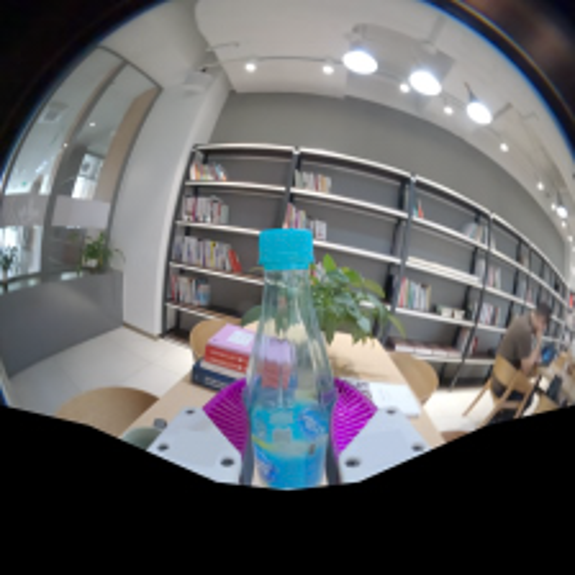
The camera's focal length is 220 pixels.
### Looking at this photo, is pixel <440, 334> farther from the camera than pixel <317, 193>?
A: Yes
B: No
A

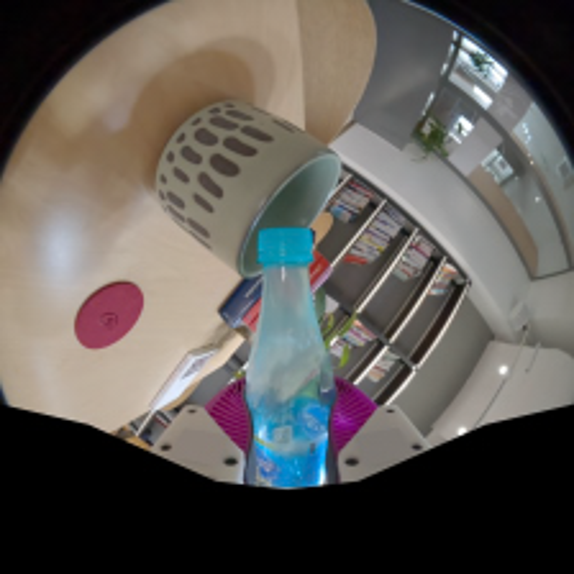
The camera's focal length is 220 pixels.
### Looking at this photo, is pixel <126, 403> farther from the camera than pixel <416, 383>?
A: No
B: Yes
A

